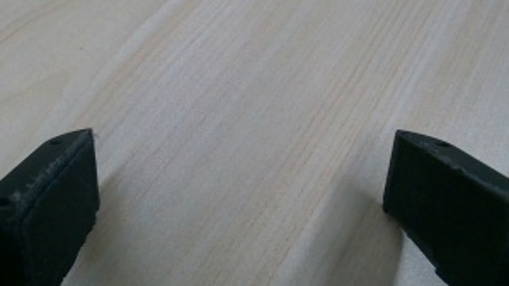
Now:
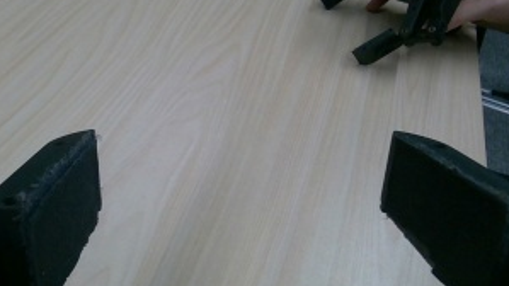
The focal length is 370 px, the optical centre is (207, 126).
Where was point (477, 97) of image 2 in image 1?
out of view
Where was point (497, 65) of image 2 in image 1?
out of view
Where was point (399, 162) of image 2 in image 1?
on the gripper
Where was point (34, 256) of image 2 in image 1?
on the gripper
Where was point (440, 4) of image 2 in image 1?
out of view
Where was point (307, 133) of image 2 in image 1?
out of view
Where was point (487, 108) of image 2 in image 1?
out of view
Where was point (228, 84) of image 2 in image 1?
out of view
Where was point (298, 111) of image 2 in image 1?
out of view
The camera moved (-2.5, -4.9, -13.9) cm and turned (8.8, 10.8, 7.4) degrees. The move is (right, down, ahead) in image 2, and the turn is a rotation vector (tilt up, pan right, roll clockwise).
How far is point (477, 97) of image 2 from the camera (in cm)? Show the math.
In image 1: out of view, so can't triangulate
Depth ≈ 35.5 cm
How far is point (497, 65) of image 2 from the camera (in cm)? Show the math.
In image 1: out of view, so can't triangulate
Depth ≈ 150.3 cm
